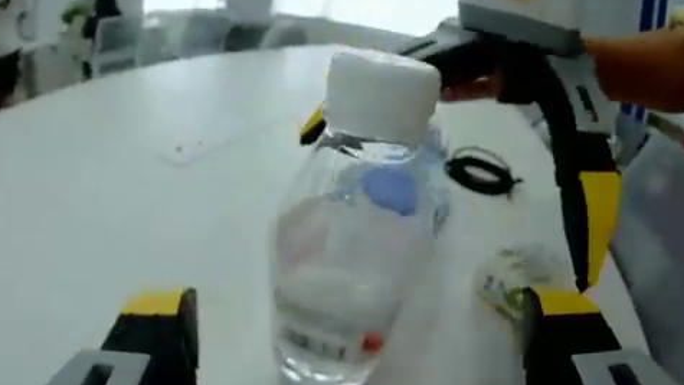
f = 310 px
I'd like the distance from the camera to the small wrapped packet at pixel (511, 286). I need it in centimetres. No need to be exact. Roughly 19 cm from the viewpoint.
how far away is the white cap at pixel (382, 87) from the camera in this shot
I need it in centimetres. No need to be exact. I'd estimate 7 cm.
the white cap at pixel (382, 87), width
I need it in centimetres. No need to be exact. I'd put it at 3 cm.
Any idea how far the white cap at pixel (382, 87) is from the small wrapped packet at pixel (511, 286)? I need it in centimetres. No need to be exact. Straight line: 19 cm.
